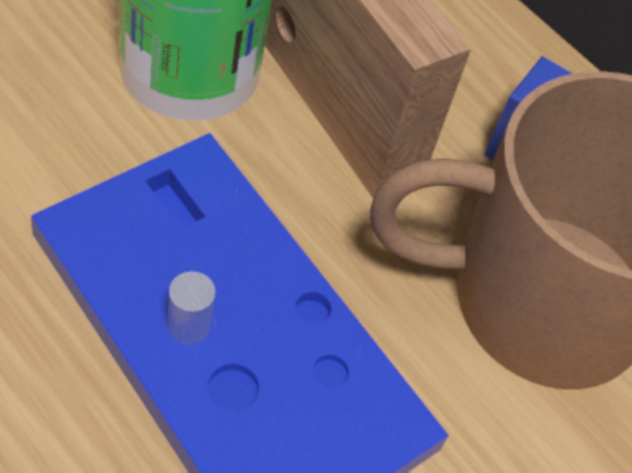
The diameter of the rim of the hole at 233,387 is 0.019 metres.
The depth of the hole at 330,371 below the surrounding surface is 0.004 metres.
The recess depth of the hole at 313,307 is 0.007 metres.
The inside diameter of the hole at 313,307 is 0.014 metres.
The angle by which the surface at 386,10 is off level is 0 degrees.
